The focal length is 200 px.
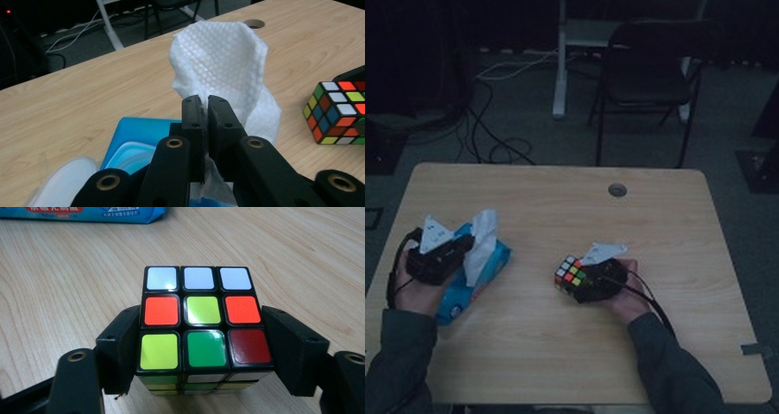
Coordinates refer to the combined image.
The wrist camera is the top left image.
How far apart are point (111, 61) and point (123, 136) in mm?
255

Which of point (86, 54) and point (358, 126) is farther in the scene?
point (86, 54)

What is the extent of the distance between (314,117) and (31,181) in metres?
0.36

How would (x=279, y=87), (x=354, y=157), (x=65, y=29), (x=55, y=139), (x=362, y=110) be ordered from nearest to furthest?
(x=362, y=110), (x=354, y=157), (x=55, y=139), (x=279, y=87), (x=65, y=29)

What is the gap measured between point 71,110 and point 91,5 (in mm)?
1889

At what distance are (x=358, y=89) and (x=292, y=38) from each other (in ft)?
0.73

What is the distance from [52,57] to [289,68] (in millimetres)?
1771

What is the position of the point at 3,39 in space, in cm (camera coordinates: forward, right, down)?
(100.8, -91.0, -32.6)

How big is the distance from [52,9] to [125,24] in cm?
61.0

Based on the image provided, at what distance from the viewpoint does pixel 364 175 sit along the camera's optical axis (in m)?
0.21

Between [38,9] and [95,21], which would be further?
[95,21]

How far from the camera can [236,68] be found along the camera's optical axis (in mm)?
122

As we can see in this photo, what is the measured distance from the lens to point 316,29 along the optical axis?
42.2cm

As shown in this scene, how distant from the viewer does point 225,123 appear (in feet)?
0.26

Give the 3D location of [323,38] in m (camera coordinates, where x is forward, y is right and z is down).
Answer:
(0.397, 0.289, -0.134)

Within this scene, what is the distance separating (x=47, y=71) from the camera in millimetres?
1376

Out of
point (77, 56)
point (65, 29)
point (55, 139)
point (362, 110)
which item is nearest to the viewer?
point (362, 110)

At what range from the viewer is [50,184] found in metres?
0.17

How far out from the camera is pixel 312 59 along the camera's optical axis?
1.164ft

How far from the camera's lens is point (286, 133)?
0.840ft

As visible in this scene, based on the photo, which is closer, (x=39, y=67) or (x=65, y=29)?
(x=39, y=67)

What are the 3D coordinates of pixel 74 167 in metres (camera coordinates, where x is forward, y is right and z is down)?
(0.176, -0.097, 0.058)

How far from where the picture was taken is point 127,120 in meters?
0.21
